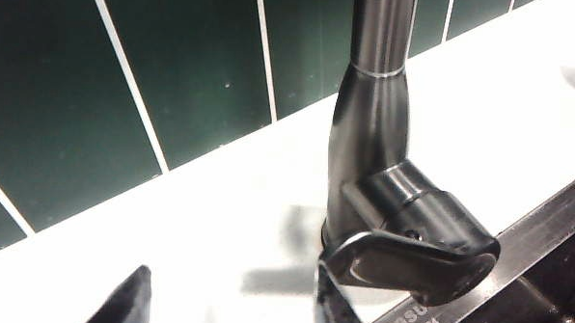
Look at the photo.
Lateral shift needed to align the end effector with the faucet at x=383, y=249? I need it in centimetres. right by 4.3
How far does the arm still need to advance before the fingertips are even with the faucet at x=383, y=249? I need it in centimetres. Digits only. 3.4
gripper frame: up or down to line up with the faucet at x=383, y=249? down
